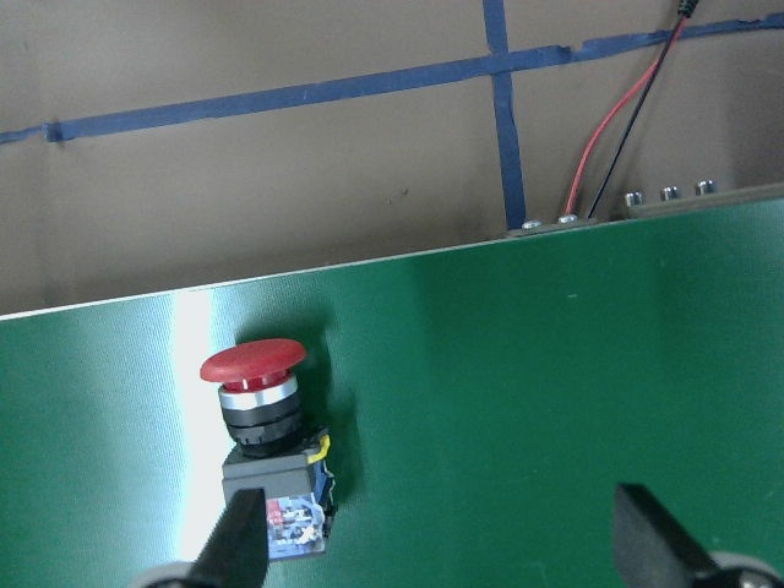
depth to the red button @ x=251, y=366: 208 mm
length of the red button @ x=251, y=366: 39 mm
